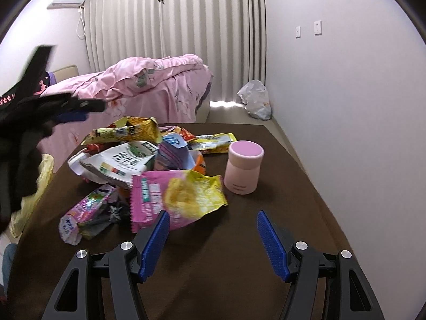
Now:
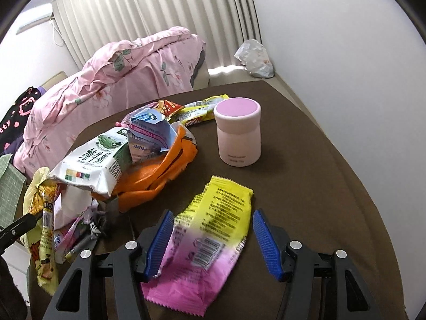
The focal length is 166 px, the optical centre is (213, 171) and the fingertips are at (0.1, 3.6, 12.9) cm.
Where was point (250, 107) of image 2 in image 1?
[256, 151]
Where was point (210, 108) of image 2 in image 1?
[219, 143]
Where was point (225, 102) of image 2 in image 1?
[238, 143]
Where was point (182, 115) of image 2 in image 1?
[194, 144]
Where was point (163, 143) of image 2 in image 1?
[179, 164]
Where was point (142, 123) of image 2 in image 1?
[167, 145]
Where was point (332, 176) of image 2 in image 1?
[311, 211]
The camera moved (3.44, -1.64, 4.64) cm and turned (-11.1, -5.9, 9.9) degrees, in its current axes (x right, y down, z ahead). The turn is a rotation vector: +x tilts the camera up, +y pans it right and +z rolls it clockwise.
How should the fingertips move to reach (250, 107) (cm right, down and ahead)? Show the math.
Match in image 1: (256, 151)
Lens distortion: small
Without the rotation = (256, 151) rotated by (11.1, 5.9, -9.9) degrees = (270, 107)
Shift in x = 270 - 250 = 20 px
Pixels from centre = 270 - 213 = 57 px
Depth = (focal length × move right - pixels from centre × move ahead) / shift = (166 × 3.44 - 57 × 4.64) / 20 = (571.04 - 264.48) / 20 = 306.56 / 20 = 15.3 cm
Right of the camera ≈ 3.7 cm
Down from the camera ≈ -6.3 cm
Offset = (right, down, depth) - fingertips = (3.7, -6.3, 15.3) - (0.1, 3.6, 12.9) = (3.6, -9.9, 2.4) cm
Between the fingers? no
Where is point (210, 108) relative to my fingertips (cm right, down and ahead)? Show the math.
Match in image 1: (219, 143)
Lens distortion: small
Without the rotation = (219, 143) rotated by (11.1, 5.9, -9.9) degrees = (229, 106)
Shift in x = 229 - 210 = 19 px
Pixels from centre = 229 - 213 = 16 px
Depth = (focal length × move right - pixels from centre × move ahead) / shift = (166 × 3.44 - 16 × 4.64) / 19 = (571.04 - 74.24) / 19 = 496.8 / 19 = 26.1 cm
Right of the camera ≈ -0.5 cm
Down from the camera ≈ -10.4 cm
Offset = (right, down, depth) - fingertips = (-0.5, -10.4, 26.1) - (0.1, 3.6, 12.9) = (-0.6, -14.0, 13.2) cm
Between the fingers? no
